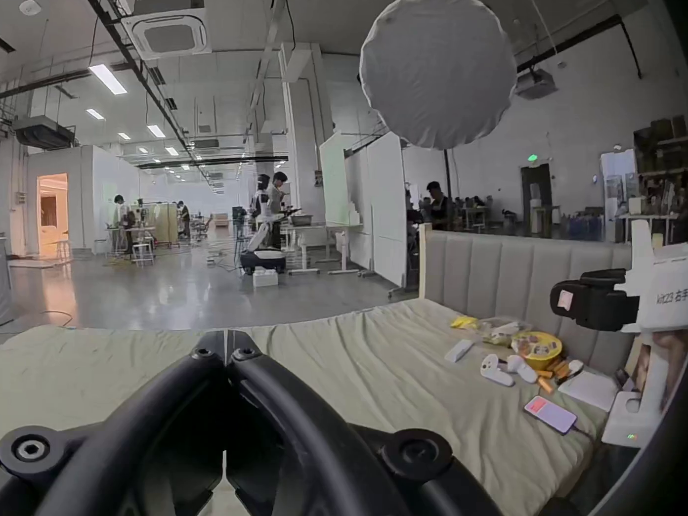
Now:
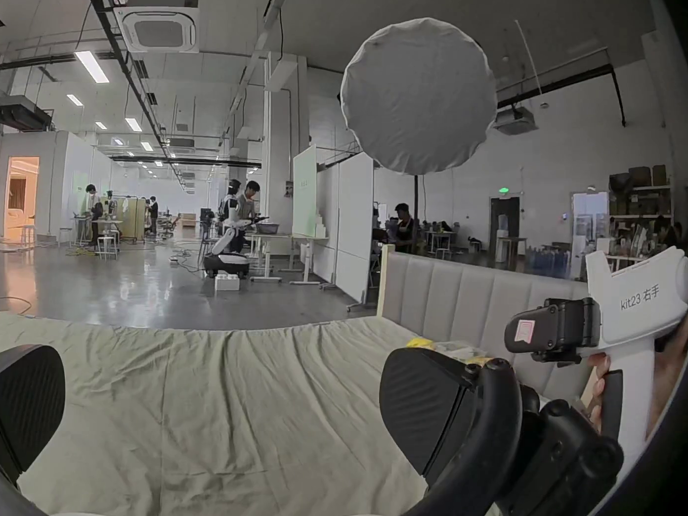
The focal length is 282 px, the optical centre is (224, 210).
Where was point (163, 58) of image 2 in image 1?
[177, 62]
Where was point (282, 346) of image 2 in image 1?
[327, 336]
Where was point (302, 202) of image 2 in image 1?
[333, 190]
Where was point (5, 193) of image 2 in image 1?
[36, 212]
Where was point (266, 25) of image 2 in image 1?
[274, 16]
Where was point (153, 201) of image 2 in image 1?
[182, 205]
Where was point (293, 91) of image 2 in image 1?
[311, 79]
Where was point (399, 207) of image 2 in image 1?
[431, 186]
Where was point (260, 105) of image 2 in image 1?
[280, 97]
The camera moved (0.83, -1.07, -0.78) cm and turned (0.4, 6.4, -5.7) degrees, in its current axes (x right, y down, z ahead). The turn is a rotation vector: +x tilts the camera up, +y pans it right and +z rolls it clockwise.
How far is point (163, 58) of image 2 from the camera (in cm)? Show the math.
Same point in image 1: (177, 62)
Lens distortion: too large to triangulate
Estimated depth ≈ 671.8 cm
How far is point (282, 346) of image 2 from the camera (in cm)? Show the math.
Same point in image 1: (327, 336)
Lens distortion: too large to triangulate
Estimated depth ≈ 102.4 cm
